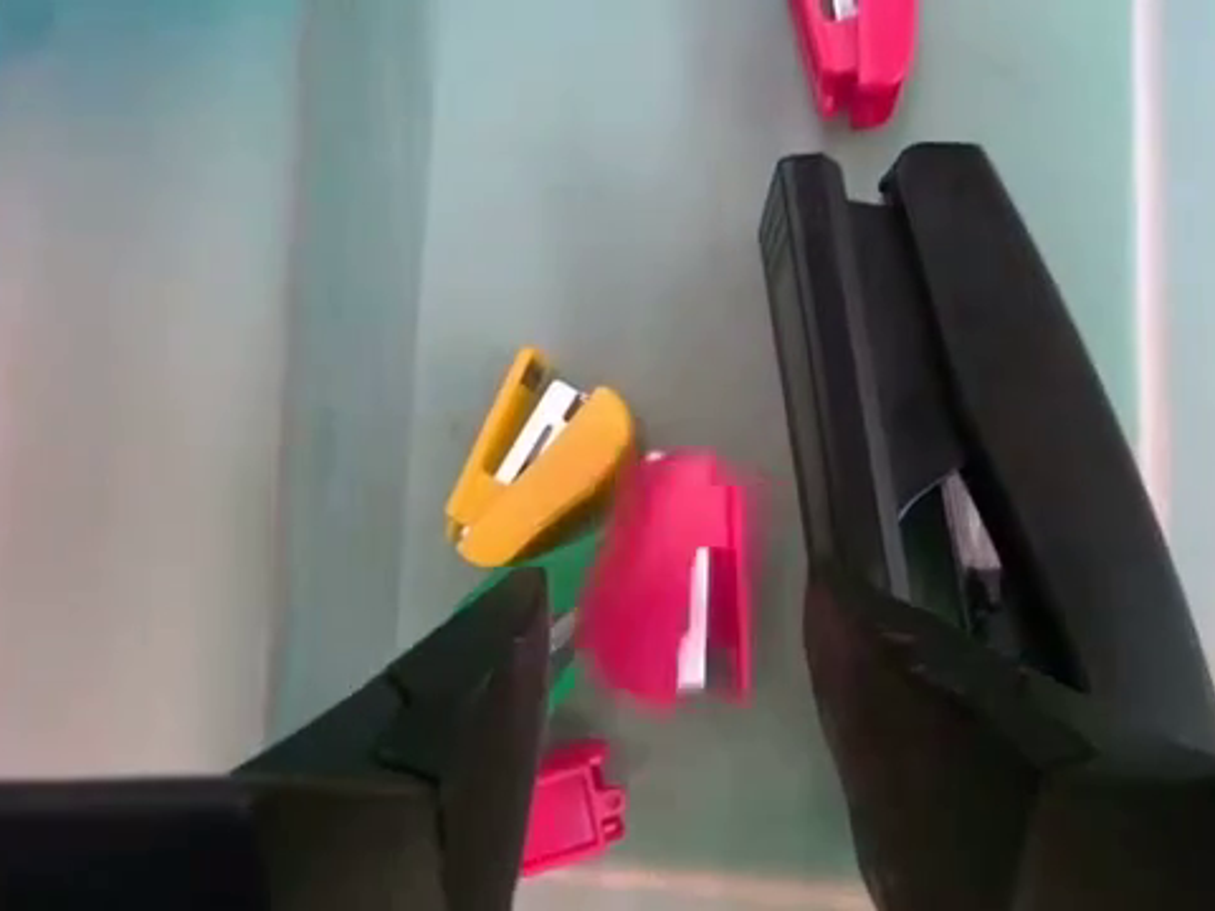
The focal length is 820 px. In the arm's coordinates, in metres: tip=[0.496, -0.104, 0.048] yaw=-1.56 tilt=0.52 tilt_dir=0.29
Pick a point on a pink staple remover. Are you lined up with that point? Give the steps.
Pink staple remover: pixel (677, 608)
Where the gripper would land: (692, 593)
Offset right in the image ≈ -0.003 m
Offset up in the image ≈ -0.002 m
Image right, in the arm's axes = (cos(yaw), sin(yaw)) = (cos(-1.56), sin(-1.56)) = (0.011, -1.000)
Image up, in the arm's axes = (-sin(yaw), cos(yaw)) = (1.000, 0.011)
Move = offset right × image right + offset up × image up = -0.003 × (0.011, -1.000) + (-0.002) × (1.000, 0.011) = (-0.002, 0.003) m
New position = tip + move = (0.496, -0.104) + (-0.002, 0.003) = (0.494, -0.101) m
Length of the move = √((-0.002)² + 0.003²) = 0.004 m
Lined up (within 0.02 m)? 0.004 < 0.02, so yes
